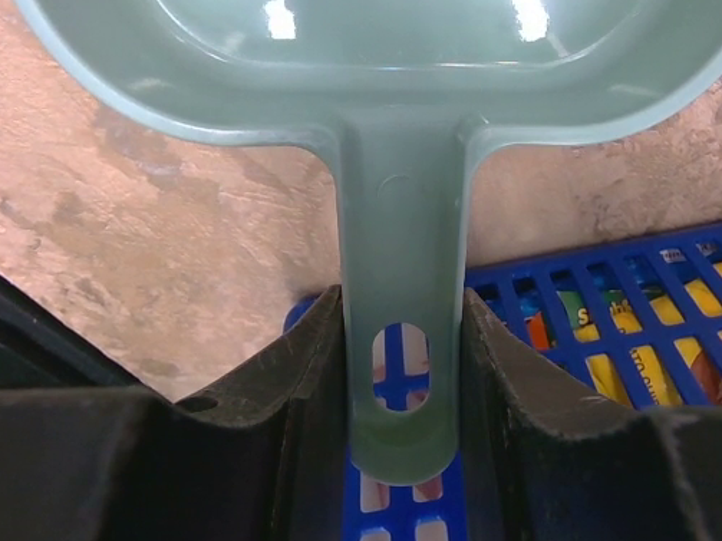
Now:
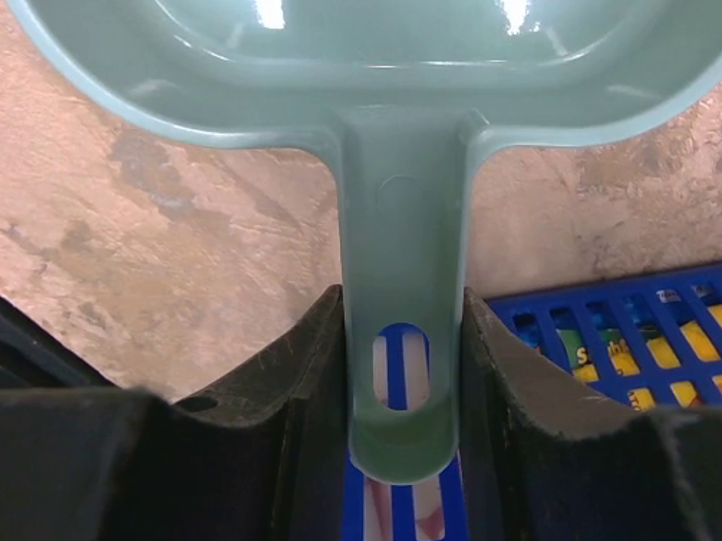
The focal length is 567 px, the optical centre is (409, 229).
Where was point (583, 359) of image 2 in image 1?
[584, 319]
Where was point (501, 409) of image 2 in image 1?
on the gripper
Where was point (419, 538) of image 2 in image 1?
[417, 498]
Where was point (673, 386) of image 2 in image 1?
[677, 342]
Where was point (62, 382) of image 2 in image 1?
[65, 363]
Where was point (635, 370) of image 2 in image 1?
[637, 328]
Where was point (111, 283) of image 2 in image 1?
[106, 257]
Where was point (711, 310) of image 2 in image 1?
[716, 267]
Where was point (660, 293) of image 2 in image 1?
[664, 253]
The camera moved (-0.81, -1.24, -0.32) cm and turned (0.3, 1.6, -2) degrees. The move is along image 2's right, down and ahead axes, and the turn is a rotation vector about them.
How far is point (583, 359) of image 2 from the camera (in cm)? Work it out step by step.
Same point in image 1: (584, 319)
Lens distortion: small
With the camera's turn undone = (584, 319) rotated by (-0.3, -1.6, 2) degrees = (564, 327)
Disparity in y = 327 − 359 = -32 px
Pixels from centre = 327 − 229 = 98 px
Depth = (focal length × move down − pixels from centre × move ahead) ÷ disparity = (567 × (-1.24) − 98 × (-0.32)) ÷ (-32) = (-703.08 − (-31.36)) ÷ (-32) = -671.72 ÷ (-32) = 21.0 cm
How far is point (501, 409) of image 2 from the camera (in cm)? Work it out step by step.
Same point in image 1: it moves with the camera, so can't triangulate
Estimated depth ≈ 7.4 cm
